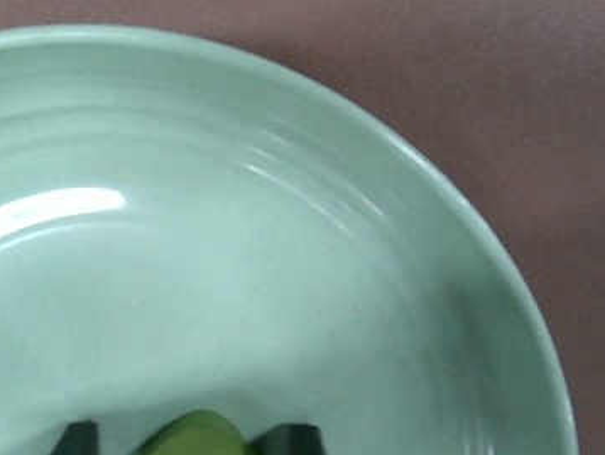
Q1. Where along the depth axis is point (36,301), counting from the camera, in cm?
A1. 14.7 centimeters.

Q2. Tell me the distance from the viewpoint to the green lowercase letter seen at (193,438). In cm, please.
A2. 14.8 centimeters.

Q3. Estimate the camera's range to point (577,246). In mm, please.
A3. 159 millimeters.

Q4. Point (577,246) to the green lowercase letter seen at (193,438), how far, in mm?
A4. 99 millimeters.

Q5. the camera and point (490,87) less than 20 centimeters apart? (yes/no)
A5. Yes.

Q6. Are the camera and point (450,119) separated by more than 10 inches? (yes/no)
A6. No.

